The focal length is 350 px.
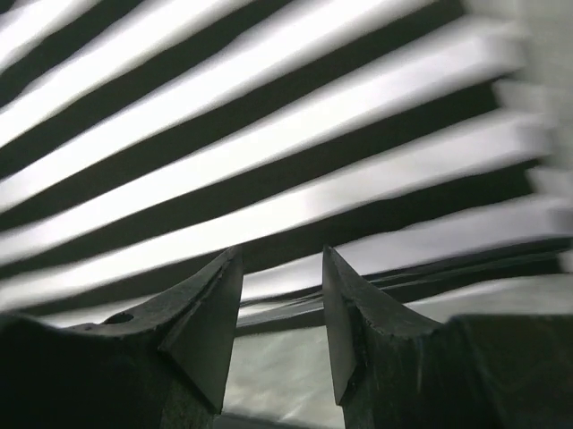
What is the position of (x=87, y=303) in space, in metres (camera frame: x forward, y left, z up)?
(0.277, 0.164, -0.072)

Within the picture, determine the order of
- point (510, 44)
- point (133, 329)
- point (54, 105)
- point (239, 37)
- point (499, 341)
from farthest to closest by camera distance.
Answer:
point (54, 105), point (239, 37), point (510, 44), point (133, 329), point (499, 341)

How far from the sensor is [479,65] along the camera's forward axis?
14.8cm

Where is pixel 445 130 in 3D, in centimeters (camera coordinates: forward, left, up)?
(16.0, -6.9, 3.7)

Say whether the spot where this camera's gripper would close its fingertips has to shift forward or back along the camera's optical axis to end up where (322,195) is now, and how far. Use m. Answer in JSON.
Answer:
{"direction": "forward", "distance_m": 0.038}

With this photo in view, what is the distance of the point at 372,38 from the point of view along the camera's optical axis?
158 millimetres

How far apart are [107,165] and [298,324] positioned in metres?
0.159

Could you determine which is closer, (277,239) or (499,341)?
(499,341)

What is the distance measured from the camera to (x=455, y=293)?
181mm

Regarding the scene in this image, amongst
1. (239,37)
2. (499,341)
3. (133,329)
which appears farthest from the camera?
(239,37)

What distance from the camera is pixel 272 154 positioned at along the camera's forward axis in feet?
0.620

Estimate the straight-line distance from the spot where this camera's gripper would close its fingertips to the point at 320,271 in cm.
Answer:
5.8

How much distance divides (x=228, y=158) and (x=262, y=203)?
32 mm

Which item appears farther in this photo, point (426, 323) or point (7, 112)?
point (7, 112)

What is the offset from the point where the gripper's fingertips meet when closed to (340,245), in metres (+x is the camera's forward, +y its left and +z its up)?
(0.043, -0.031, 0.001)

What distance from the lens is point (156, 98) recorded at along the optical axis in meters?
0.201

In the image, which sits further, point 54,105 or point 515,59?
point 54,105

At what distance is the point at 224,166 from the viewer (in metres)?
0.201

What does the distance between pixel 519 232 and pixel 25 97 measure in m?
0.307

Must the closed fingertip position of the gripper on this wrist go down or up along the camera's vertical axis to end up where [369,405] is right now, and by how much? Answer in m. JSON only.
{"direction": "down", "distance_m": 0.018}

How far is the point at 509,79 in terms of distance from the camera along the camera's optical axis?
0.480 ft

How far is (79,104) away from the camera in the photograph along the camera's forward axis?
8.65 inches

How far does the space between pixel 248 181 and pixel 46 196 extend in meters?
0.165

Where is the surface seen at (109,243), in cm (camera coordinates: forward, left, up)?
(24.8, 13.1, -2.2)

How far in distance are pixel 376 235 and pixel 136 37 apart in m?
0.170

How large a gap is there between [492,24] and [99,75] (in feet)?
0.686

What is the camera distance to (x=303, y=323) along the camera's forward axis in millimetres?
216
